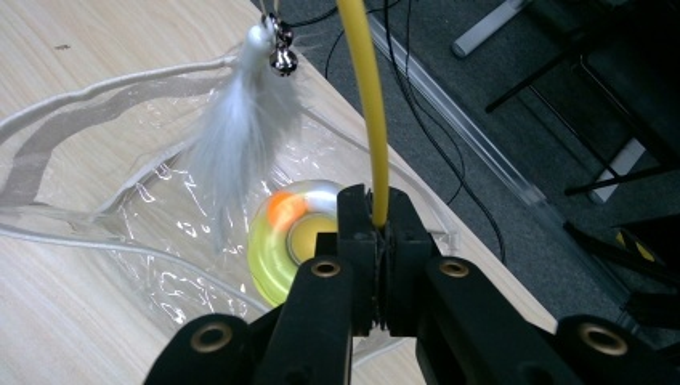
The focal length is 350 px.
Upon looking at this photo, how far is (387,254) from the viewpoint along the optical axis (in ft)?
0.270

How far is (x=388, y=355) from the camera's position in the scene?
1.319ft

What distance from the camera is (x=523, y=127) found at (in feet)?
4.411

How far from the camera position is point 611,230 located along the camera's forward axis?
1312 millimetres

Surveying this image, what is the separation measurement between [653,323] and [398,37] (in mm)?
1339

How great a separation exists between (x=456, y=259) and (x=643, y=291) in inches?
65.32

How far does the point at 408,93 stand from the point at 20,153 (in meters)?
1.201

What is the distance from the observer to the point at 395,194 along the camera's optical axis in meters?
0.108

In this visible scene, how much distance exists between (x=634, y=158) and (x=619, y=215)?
24.8 cm

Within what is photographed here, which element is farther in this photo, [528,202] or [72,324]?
[528,202]

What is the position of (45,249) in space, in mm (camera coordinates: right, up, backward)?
(-301, -59, -355)

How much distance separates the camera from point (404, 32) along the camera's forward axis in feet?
4.391

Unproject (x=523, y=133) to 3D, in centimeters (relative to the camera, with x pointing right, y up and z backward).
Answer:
(70.9, 22.4, -133.6)

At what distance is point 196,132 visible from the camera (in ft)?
1.363

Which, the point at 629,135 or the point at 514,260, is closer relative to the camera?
the point at 514,260

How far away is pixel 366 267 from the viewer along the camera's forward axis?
0.268 feet
